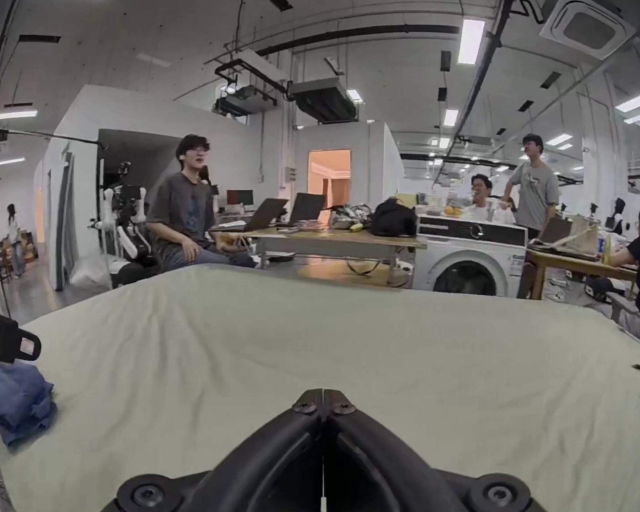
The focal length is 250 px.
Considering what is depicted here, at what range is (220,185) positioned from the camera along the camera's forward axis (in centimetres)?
514.9

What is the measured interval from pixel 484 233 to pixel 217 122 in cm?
565.8

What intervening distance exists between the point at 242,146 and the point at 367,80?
4340 mm

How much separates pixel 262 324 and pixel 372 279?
1.03m

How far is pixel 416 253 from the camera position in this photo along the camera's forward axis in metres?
1.19

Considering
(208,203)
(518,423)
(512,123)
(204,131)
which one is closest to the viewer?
(518,423)

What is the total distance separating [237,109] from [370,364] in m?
6.44

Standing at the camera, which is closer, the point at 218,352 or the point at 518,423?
the point at 518,423

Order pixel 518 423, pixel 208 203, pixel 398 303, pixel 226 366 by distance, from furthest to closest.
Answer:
pixel 208 203, pixel 398 303, pixel 226 366, pixel 518 423

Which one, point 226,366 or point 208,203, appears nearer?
point 226,366

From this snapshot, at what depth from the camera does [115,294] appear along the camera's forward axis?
72.7 cm

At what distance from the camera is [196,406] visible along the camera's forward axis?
1.002 ft

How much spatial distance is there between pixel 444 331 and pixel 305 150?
6.40 m

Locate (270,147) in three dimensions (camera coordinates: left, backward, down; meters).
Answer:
(1.203, -5.851, -2.702)

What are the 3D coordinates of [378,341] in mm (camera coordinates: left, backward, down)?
(-130, -529, 188)

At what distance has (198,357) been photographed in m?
0.43

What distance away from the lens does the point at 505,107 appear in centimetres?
608.6

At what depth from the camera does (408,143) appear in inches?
305.81

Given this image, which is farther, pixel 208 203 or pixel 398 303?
pixel 208 203

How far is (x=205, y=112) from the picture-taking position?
4508 mm

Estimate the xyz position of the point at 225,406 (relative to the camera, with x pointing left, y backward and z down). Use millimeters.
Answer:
(143, -315, 220)

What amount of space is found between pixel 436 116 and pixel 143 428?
9.67 metres

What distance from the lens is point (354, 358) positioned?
46.2 centimetres
